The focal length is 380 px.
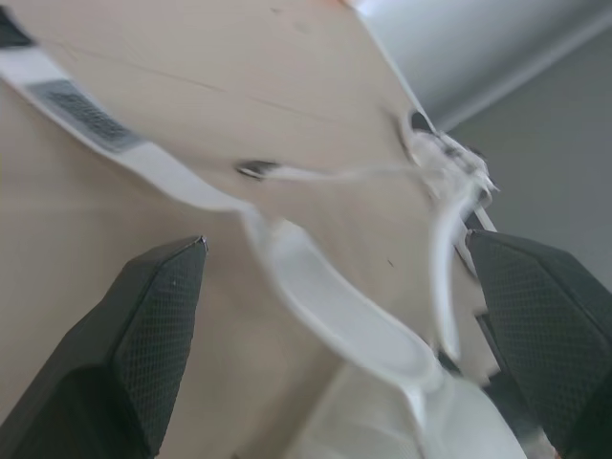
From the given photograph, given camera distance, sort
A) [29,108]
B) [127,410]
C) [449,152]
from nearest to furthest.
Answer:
1. [127,410]
2. [29,108]
3. [449,152]

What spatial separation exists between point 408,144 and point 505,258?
462 millimetres

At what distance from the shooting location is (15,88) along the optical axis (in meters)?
0.144

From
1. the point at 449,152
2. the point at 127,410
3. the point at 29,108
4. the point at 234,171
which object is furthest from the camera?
the point at 449,152

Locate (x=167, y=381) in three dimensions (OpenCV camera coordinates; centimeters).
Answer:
(-2.8, 3.0, 7.3)

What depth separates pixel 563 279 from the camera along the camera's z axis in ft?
0.222

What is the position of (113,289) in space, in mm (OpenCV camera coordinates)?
(-36, 12, 69)

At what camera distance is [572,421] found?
0.064 meters

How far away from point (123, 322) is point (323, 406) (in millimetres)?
112

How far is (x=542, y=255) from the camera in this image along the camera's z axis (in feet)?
0.242

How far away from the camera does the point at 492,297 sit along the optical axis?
0.090m

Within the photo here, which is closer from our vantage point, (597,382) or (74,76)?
(597,382)

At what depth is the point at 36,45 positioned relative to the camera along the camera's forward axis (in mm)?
163

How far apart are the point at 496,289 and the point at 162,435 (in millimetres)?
78

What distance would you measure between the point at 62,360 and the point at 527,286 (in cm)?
8.5

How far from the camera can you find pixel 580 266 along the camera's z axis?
0.235 ft

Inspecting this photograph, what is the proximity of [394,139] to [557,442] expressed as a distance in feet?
1.609

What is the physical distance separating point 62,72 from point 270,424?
17.2 centimetres

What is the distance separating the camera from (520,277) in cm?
7.8

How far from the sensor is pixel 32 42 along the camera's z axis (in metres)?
0.162

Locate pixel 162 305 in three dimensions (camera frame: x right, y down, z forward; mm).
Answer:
(-28, 15, 72)

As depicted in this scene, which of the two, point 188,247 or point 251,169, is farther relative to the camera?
point 251,169

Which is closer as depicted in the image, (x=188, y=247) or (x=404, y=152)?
(x=188, y=247)
